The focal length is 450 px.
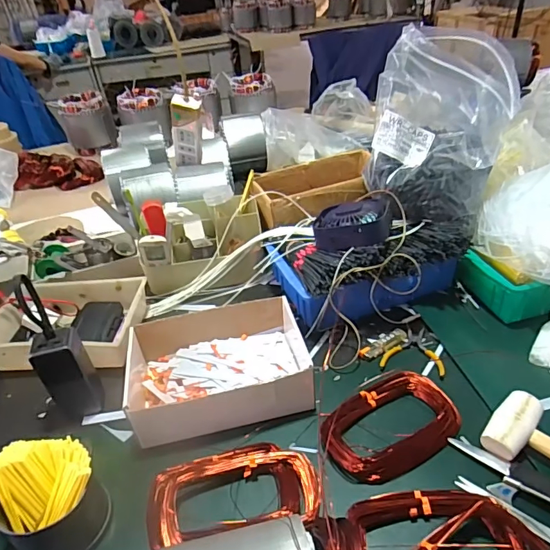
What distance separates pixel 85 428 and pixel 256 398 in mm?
256

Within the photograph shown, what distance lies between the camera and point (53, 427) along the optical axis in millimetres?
646

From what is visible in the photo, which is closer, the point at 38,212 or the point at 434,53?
the point at 434,53

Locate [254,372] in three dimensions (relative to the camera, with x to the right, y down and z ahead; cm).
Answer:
(-2.9, 14.5, 64.6)

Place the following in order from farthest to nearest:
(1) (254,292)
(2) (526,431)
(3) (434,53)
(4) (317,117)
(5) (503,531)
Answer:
(4) (317,117), (1) (254,292), (3) (434,53), (2) (526,431), (5) (503,531)

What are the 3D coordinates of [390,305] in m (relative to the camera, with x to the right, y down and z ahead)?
(0.206, 0.055, 0.782)

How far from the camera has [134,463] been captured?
0.552 m

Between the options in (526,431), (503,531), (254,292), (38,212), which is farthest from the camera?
(38,212)

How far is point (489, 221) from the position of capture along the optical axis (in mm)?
744

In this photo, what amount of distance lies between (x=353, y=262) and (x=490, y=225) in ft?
0.821

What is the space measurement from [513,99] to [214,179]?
0.564 metres

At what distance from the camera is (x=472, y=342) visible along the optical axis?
0.687 metres

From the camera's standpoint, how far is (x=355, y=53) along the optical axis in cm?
237.3

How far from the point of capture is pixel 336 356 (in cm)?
68.8

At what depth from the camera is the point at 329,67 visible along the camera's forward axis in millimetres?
2371

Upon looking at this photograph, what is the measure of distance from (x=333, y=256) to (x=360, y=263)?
5.3 cm

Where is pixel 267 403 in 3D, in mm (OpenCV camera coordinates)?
(-9, 169, 573)

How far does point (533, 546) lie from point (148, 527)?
1.315ft

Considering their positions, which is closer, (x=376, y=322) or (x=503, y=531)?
(x=503, y=531)

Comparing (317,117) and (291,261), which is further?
(317,117)

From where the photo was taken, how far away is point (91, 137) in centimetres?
159.1

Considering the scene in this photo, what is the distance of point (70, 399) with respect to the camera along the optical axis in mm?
603

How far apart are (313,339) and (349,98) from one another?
0.974 meters
